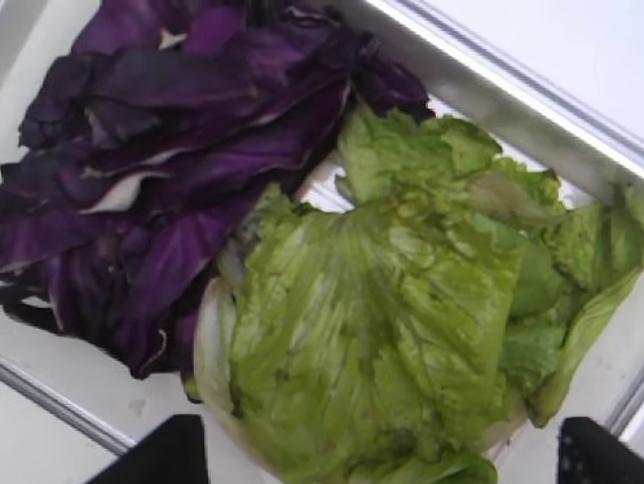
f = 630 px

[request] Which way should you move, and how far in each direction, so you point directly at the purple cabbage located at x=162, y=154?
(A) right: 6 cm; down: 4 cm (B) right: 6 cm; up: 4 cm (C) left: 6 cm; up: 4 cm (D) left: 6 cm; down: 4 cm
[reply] C
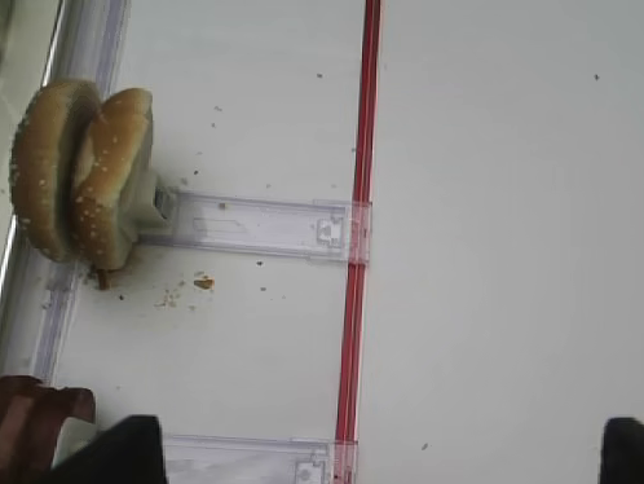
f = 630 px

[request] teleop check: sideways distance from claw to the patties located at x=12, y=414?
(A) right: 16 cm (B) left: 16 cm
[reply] B
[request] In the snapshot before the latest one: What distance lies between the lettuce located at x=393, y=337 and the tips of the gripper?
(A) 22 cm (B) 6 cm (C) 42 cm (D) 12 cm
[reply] B
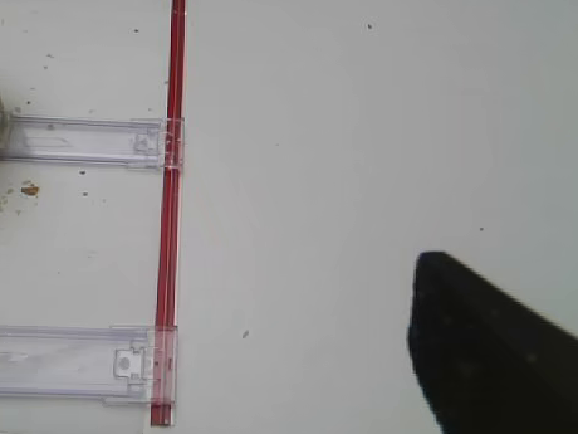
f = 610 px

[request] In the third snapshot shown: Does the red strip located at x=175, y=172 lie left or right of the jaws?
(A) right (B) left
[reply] B
